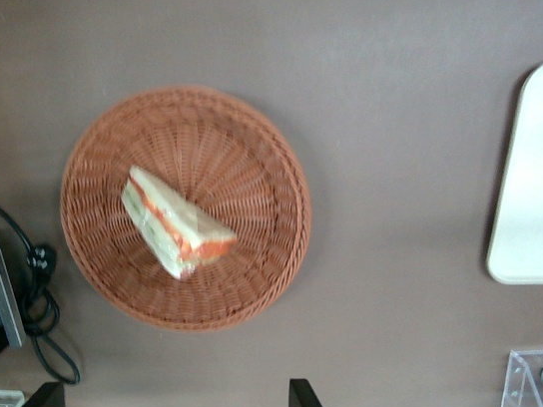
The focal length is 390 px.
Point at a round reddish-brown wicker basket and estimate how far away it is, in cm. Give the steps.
Pixel: (250, 149)
Edge pixels: (97, 119), (276, 298)
Size in the image = √((276 − 97)² + (298 − 119)²) = 253 px
Physical size ≈ 28.9 cm
Depth = focal length × physical size ÷ size in the image = 390 × 28.9 ÷ 253 = 44.5 cm
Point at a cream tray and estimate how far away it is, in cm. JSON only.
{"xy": [525, 198], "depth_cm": 46.6}
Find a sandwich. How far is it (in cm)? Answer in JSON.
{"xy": [176, 222], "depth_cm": 43.2}
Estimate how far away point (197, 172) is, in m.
0.47
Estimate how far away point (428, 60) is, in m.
0.43
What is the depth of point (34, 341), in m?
0.55
